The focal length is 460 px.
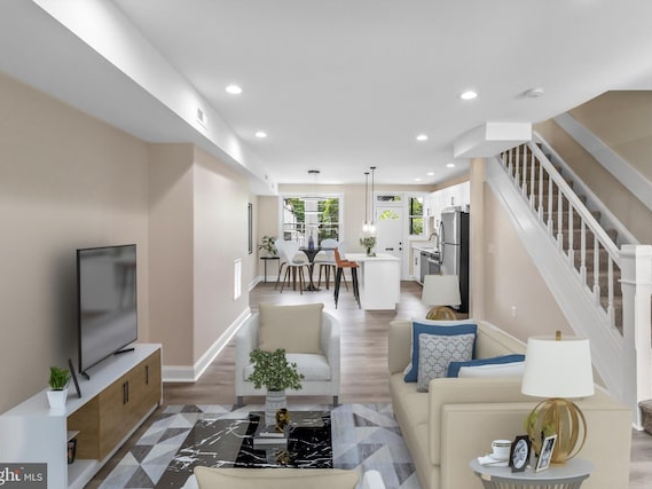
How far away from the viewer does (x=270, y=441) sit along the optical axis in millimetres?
2408

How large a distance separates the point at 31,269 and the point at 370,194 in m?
9.55

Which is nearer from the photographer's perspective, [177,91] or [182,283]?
[177,91]

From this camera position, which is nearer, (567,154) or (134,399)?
(134,399)

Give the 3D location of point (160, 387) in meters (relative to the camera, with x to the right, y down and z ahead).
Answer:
(-1.38, 1.20, 3.87)

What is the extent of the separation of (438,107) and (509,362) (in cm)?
275

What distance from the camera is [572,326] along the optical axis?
4366mm

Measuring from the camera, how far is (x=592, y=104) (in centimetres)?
543

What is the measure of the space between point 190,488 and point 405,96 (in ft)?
11.5

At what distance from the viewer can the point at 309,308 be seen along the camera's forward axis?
409 centimetres

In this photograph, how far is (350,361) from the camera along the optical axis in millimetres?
5101

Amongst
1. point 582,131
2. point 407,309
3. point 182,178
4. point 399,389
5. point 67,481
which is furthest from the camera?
point 407,309

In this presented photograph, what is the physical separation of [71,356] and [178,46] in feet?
7.14

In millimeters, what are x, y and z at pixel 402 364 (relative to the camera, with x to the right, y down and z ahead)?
(582, 911, 3474)

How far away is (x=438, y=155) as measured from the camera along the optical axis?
280 inches

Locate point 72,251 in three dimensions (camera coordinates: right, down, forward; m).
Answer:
(-1.74, 0.05, 3.19)

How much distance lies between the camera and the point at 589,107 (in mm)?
5507

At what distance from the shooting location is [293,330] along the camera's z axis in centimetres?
403

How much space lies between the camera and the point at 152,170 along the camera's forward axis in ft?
14.8

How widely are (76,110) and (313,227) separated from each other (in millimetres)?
8759

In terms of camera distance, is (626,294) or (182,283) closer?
(626,294)

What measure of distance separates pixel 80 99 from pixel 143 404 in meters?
2.20

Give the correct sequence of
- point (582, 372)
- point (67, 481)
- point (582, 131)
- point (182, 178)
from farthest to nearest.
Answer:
point (582, 131) > point (182, 178) > point (67, 481) > point (582, 372)
